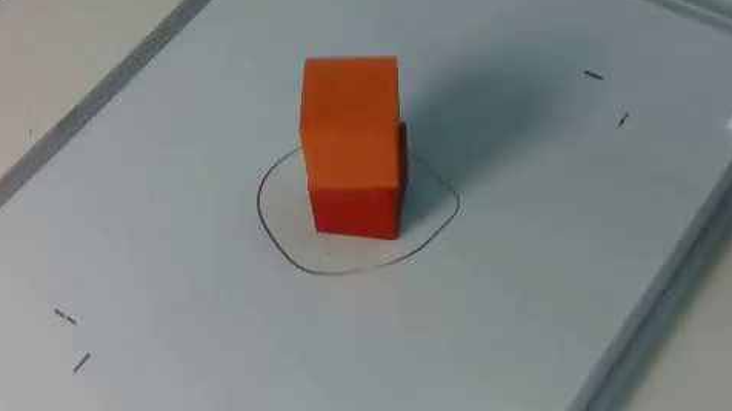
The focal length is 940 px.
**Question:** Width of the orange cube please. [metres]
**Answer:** 0.05

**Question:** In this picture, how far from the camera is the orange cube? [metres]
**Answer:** 0.48

